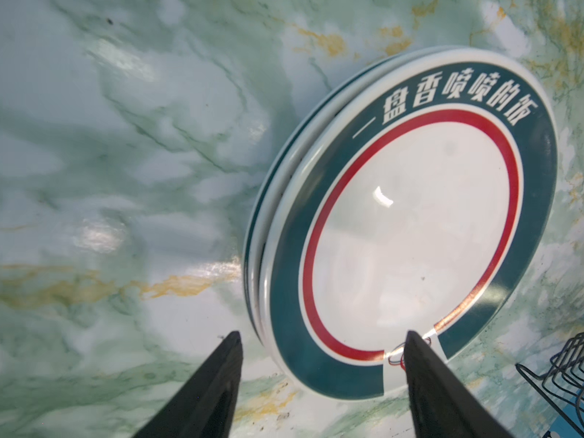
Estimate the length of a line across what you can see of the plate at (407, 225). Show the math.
Real size ≈ 16.9 cm
Edges: (292, 375), (525, 70)
Apparent size = √((525 − 292)² + (375 − 70)²) = 384 px
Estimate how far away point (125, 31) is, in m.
0.078
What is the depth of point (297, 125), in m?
0.109
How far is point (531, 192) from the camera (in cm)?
15.6
